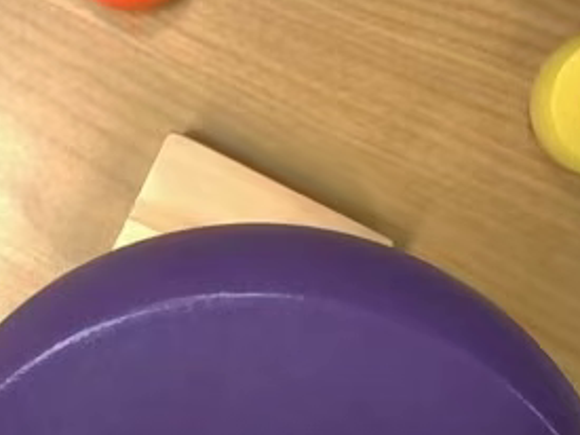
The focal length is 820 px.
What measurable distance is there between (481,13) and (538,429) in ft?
0.78

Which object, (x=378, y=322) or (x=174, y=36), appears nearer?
(x=378, y=322)

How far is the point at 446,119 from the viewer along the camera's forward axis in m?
0.29

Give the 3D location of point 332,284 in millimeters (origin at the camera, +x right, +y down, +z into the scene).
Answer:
(4, 6, 75)

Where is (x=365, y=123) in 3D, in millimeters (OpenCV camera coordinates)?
(27, -33, 293)

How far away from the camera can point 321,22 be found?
0.953 feet

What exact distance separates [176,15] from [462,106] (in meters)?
0.11

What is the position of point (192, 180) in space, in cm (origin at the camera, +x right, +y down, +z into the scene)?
(-3.2, -1.2, 27.3)

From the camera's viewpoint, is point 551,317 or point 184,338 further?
point 551,317

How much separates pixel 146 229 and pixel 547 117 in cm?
13.9

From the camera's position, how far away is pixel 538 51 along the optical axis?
0.963 ft

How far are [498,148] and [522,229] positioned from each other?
0.03m

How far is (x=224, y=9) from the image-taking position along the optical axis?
289mm

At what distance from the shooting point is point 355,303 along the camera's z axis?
0.07 metres

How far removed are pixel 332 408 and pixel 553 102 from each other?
224 mm

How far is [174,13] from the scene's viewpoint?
289 millimetres

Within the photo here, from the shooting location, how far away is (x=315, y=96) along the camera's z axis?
29.2 cm

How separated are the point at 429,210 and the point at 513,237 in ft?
0.10

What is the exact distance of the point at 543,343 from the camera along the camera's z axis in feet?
0.98

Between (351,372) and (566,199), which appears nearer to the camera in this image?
(351,372)

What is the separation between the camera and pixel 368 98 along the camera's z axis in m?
0.29
